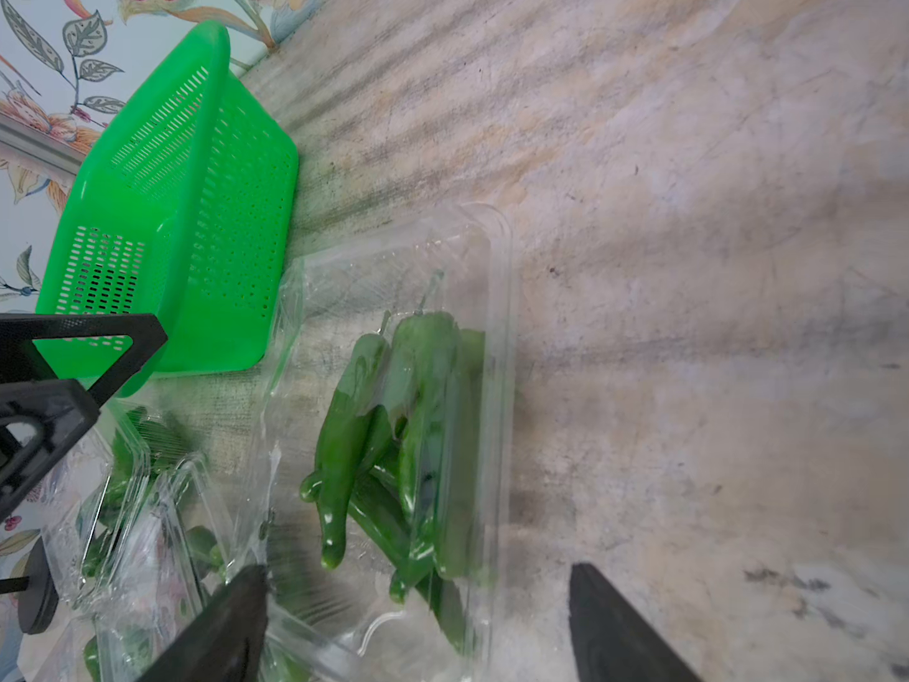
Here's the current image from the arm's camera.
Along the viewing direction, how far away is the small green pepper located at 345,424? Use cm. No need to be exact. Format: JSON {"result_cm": 18}
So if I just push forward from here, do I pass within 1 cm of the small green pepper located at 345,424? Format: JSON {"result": false}
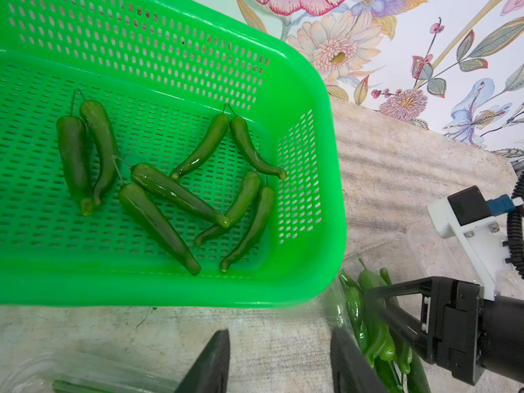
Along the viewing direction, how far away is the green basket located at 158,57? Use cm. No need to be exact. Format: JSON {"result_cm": 26}
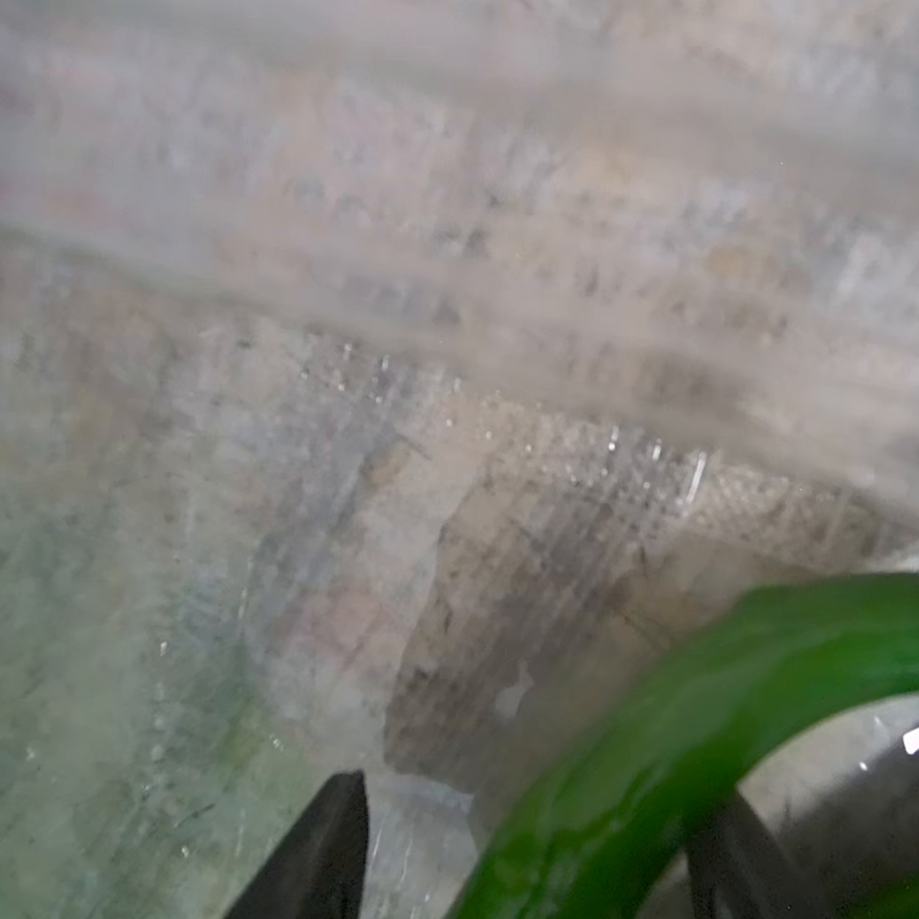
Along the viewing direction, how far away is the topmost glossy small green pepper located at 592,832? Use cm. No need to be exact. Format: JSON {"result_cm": 8}
